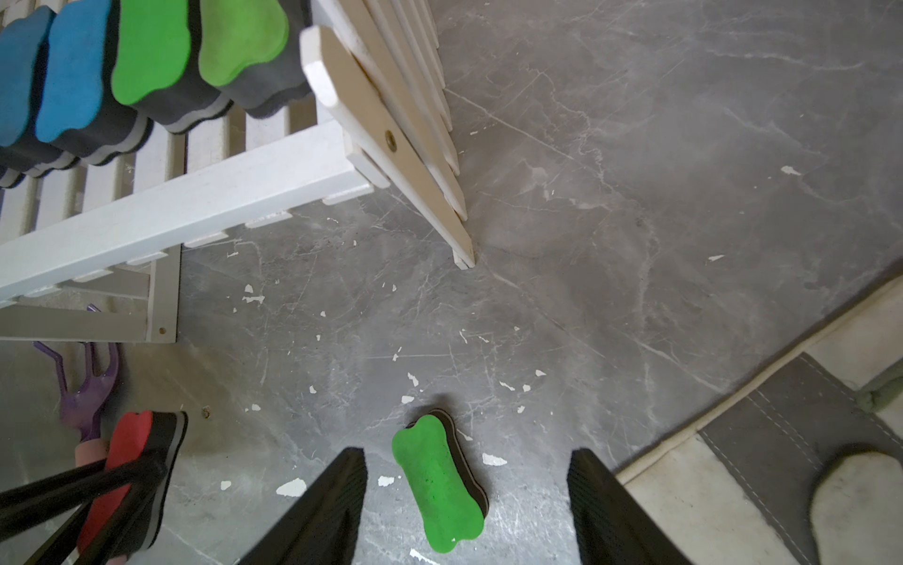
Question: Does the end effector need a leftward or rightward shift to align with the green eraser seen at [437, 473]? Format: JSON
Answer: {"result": "left"}

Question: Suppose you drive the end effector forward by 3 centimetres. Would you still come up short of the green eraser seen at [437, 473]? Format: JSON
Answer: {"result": true}

